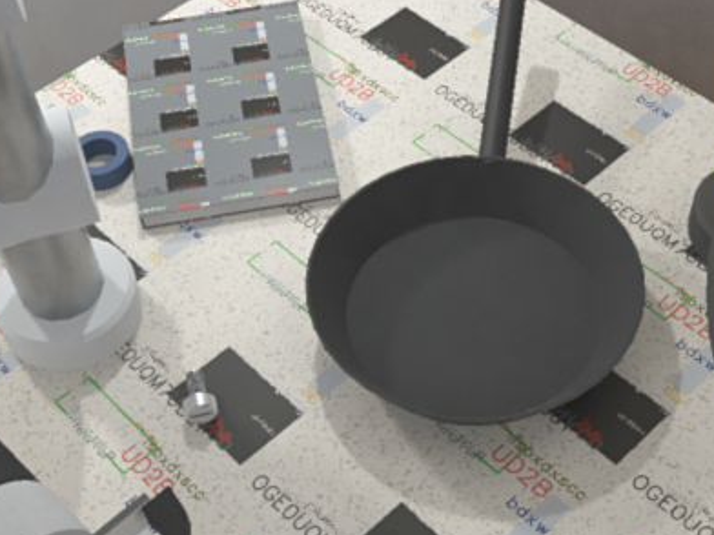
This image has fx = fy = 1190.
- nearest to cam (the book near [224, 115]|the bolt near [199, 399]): bolt
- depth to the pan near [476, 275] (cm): 89.2
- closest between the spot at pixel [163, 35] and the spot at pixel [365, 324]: spot at pixel [365, 324]
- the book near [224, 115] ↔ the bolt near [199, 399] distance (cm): 28.6
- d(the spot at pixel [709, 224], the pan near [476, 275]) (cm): 17.5
